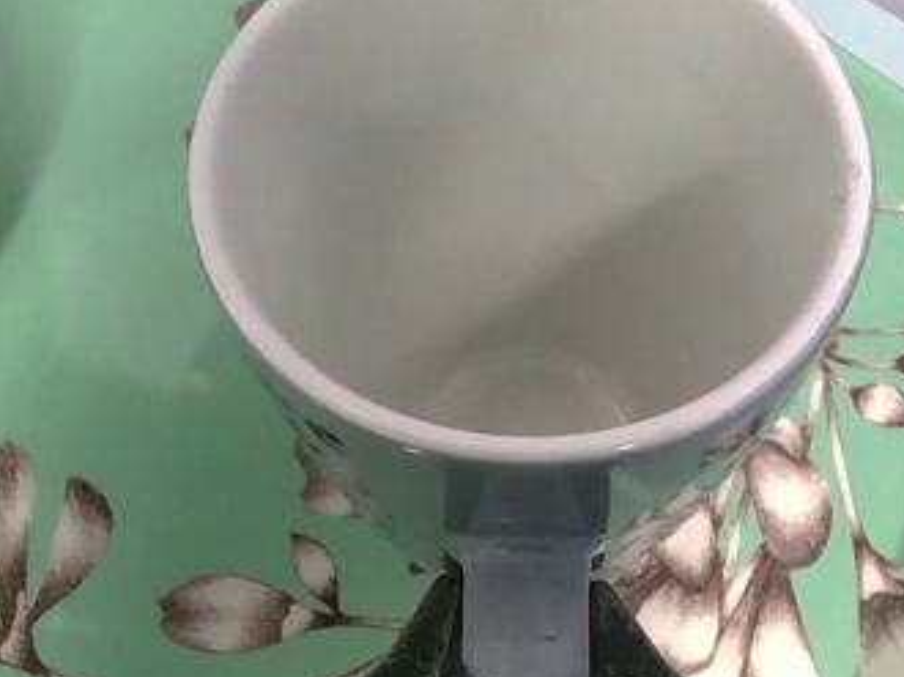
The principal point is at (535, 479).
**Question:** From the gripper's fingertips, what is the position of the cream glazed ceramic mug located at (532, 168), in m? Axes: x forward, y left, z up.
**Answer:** [-0.007, -0.001, 0.058]

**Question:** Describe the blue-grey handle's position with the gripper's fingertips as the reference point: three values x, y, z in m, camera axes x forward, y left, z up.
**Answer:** [-0.036, 0.000, 0.005]

